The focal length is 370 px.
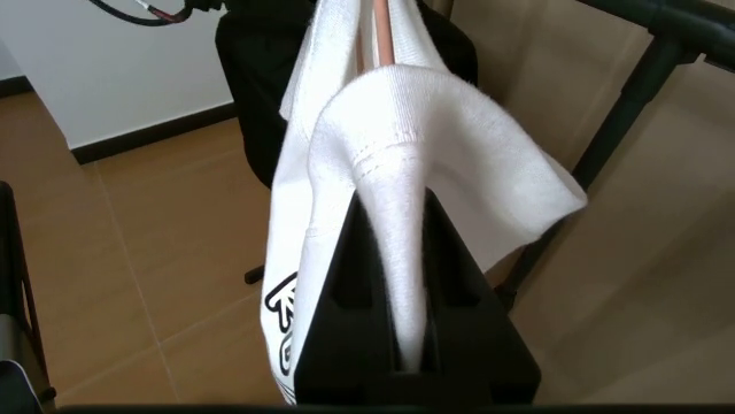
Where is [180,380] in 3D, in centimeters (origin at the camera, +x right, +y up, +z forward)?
(-52.9, -50.1, 105.6)

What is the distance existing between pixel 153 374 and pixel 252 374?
0.913ft

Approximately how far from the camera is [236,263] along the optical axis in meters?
1.32

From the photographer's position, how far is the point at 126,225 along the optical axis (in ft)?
4.46

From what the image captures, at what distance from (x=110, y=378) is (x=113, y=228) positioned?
21.78 inches

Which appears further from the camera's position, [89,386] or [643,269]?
[89,386]

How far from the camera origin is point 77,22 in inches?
48.16

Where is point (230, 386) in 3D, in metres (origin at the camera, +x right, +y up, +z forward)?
(-0.389, -0.525, 1.067)

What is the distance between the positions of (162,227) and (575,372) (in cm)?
138.3

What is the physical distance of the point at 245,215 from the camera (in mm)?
1464

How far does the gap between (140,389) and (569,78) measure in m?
1.26

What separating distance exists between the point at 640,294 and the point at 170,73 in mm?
1687

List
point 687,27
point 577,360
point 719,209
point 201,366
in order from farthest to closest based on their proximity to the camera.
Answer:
point 201,366, point 577,360, point 719,209, point 687,27

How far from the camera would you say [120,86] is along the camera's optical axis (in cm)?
142.7

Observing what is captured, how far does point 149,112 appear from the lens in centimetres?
155.5

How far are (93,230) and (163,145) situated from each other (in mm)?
487

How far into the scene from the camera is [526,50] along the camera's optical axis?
540mm

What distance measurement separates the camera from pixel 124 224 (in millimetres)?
1361

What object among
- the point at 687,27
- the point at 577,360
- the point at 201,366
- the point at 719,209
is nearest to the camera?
the point at 687,27

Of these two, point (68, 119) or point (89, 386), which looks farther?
point (68, 119)

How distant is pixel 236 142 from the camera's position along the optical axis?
169.5 cm

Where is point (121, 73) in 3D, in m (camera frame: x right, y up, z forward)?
(-0.933, 0.516, 1.400)
